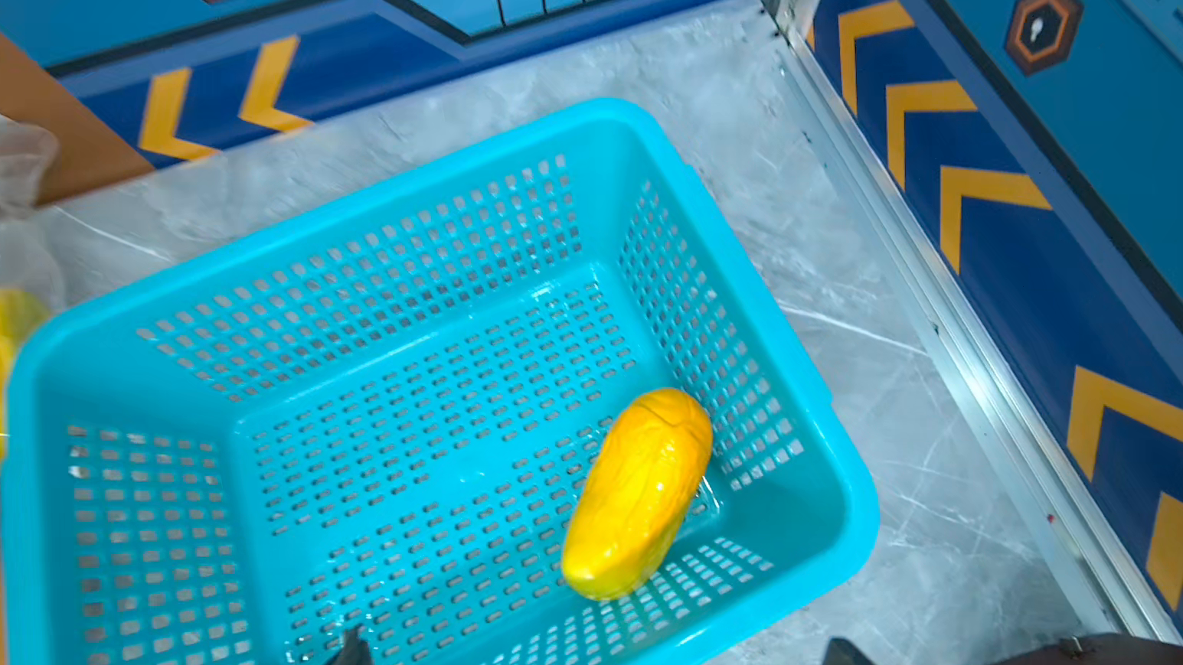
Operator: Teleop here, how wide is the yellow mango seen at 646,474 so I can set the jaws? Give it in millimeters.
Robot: 55 millimeters.
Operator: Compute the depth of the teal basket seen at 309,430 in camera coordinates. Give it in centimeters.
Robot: 34.2 centimeters.
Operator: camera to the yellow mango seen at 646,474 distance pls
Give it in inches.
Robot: 10.7 inches.
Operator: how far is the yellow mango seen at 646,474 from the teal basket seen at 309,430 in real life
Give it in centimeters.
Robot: 22.8 centimeters.
